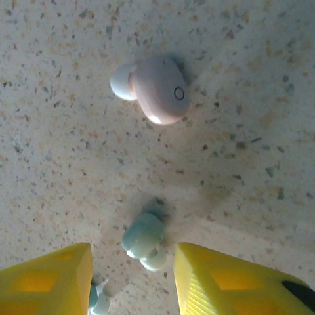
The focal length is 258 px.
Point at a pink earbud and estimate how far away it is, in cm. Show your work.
Position in the image: (157, 88)
Opposite edges: (140, 105), (173, 62)
Apparent span = √((173 - 140)² + (105 - 62)²) = 54 px
Real span ≈ 1.6 cm
Depth = focal length × real span / apparent span = 258 × 1.6 / 54 = 7.6 cm
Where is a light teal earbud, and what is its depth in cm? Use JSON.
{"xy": [144, 239], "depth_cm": 10.8}
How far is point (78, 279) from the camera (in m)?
0.07
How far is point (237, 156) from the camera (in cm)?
8.7
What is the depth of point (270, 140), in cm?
8.0
